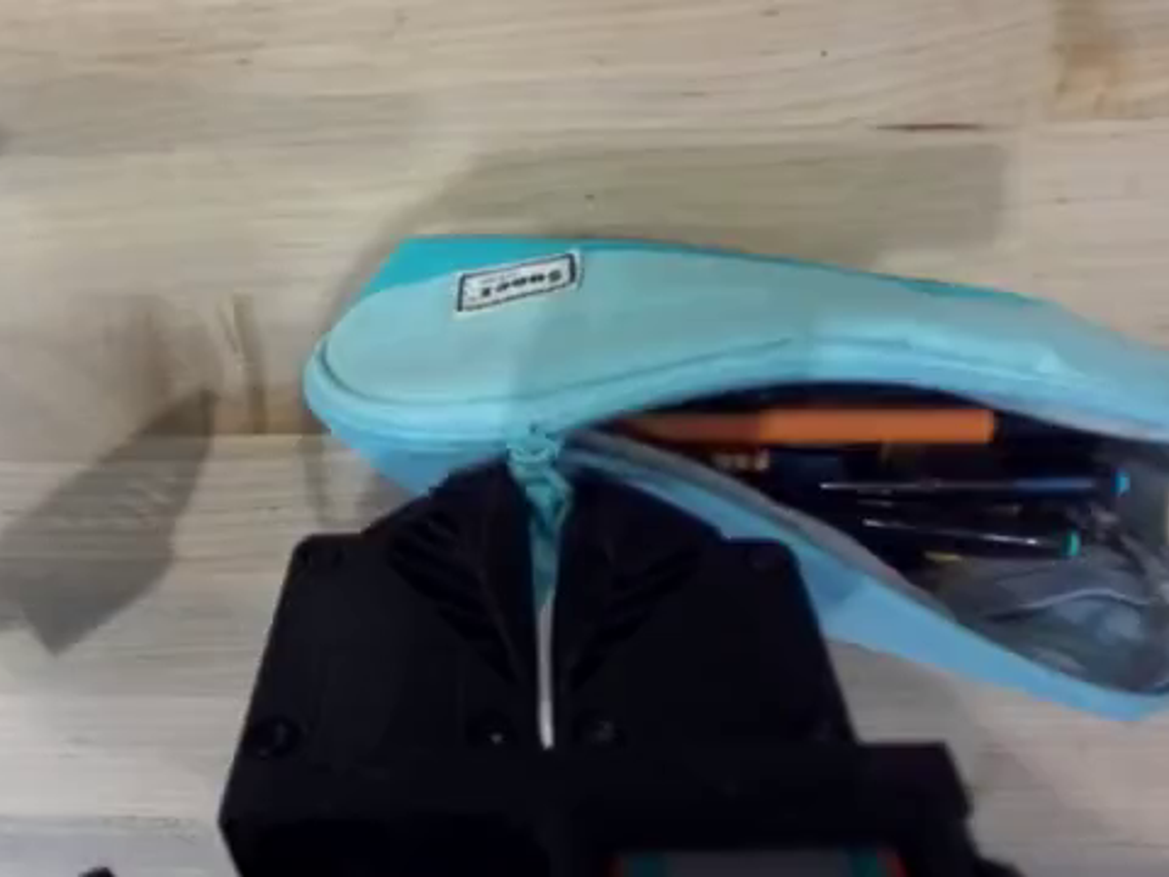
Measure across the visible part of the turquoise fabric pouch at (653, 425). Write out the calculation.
Real size ≈ 22.4 cm
Endpoints: (313, 359), (1164, 525)
Size in pixels = √((1164 − 313)² + (525 − 359)²) = 867 px
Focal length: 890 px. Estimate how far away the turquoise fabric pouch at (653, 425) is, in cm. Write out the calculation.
Depth = focal length × real size ÷ size in pixels = 890 × 22.4 ÷ 867 = 23.0 cm
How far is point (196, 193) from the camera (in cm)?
28.1
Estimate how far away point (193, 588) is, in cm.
30.0
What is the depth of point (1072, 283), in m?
0.267
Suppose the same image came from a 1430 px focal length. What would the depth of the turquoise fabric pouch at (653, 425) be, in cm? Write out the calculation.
Depth = focal length × real size ÷ size in pixels = 1430 × 22.4 ÷ 867 = 36.9 cm
